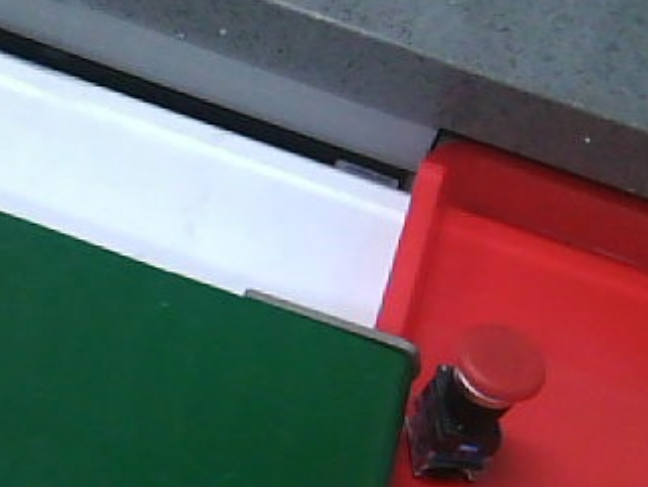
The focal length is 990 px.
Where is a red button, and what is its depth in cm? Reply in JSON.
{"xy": [498, 363], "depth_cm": 40.5}
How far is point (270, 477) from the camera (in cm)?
36.8
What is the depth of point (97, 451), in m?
0.361
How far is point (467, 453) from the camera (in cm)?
43.5
